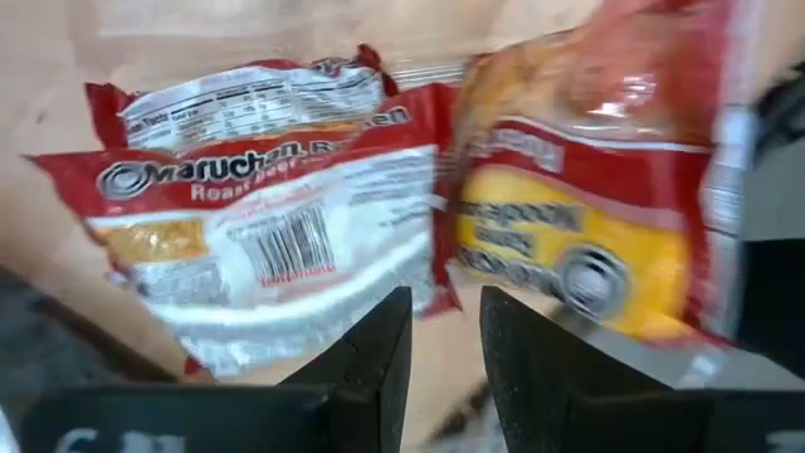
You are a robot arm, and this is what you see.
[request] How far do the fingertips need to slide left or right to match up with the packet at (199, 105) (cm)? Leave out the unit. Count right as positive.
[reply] -10.2
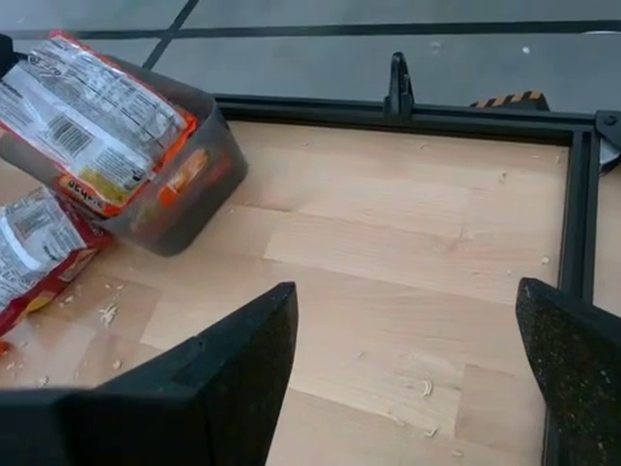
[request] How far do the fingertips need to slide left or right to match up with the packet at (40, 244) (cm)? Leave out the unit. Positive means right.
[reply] -30.5
